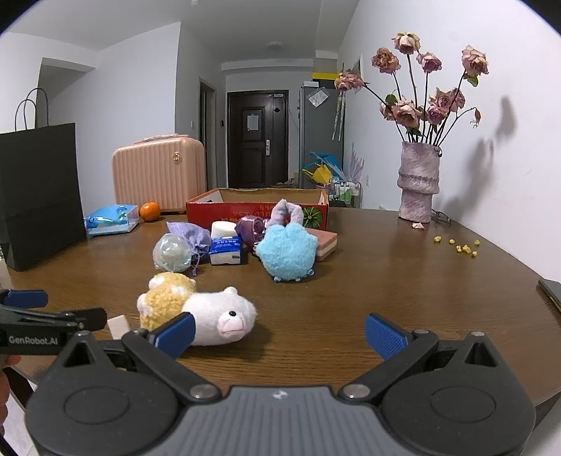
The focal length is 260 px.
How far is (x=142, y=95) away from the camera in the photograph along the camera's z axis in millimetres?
2394

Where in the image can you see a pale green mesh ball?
(172, 253)

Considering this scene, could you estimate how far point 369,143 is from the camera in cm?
192.2

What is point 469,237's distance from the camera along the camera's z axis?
1.949 feet

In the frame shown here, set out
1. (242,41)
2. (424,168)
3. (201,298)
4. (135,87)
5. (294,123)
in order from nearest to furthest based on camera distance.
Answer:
(201,298), (424,168), (135,87), (242,41), (294,123)

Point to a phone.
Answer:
(551, 289)

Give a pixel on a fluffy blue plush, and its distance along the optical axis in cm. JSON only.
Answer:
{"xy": [288, 253], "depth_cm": 37.0}

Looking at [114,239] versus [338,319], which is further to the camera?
[114,239]

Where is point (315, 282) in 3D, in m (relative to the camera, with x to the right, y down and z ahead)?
(0.050, 0.042, 0.382)

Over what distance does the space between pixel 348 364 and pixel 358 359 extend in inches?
0.53

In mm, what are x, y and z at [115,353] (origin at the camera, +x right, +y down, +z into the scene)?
(-58, 35, 74)

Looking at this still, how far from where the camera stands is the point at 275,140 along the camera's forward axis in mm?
4661

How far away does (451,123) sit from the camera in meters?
0.714

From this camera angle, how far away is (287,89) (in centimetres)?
422.6

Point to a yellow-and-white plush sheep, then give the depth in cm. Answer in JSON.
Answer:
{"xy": [200, 309], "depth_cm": 23.2}

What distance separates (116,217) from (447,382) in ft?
2.371

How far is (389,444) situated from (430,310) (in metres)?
0.321

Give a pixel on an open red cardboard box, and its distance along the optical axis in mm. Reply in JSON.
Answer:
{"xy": [256, 205], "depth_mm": 561}

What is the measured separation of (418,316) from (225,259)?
0.307 meters

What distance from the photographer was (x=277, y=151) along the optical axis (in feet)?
15.562

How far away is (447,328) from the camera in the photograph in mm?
265

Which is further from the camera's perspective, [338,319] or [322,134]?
[322,134]
